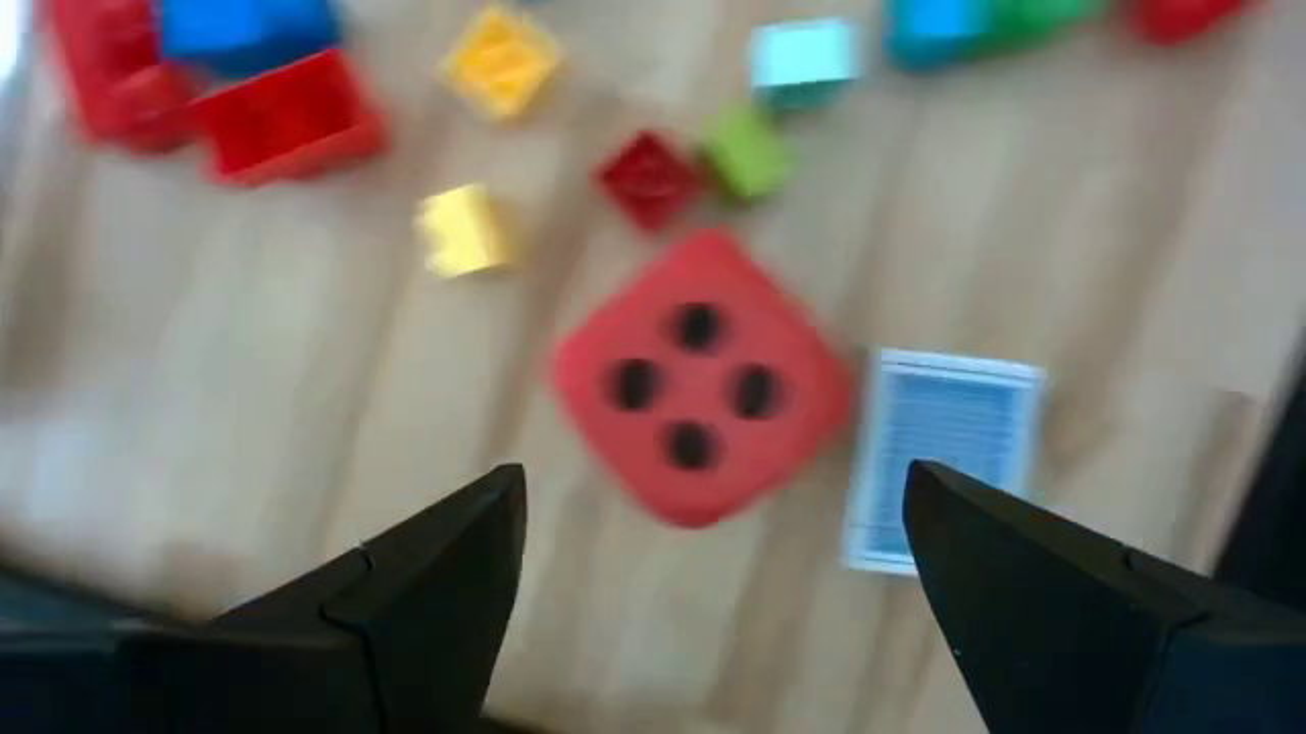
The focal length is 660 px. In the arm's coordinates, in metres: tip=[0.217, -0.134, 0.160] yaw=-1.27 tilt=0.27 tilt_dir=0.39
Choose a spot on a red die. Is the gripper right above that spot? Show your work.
Red die: at (698, 382)
Spot straight below the gripper: (699, 410)
Error right in the picture: about 0.000 m
Error up in the picture: about 0.009 m
Picture right, in the arm's axes = (cos(yaw), sin(yaw)) = (cos(-1.27), sin(-1.27)) = (0.296, -0.955)
Picture up, in the arm's axes = (-sin(yaw), cos(yaw)) = (0.955, 0.296)
Move = error right * picture right + error up * picture up = 0.000 * (0.296, -0.955) + 0.009 * (0.955, 0.296) = (0.009, 0.003) m
Target = tip + move = (0.217, -0.134) + (0.009, 0.003) = (0.226, -0.131) m
Distance to move = sqrt(0.009^2 + 0.003^2) = 0.009 m
Lined up (within 0.02 m)? 0.009 < 0.02, so yes
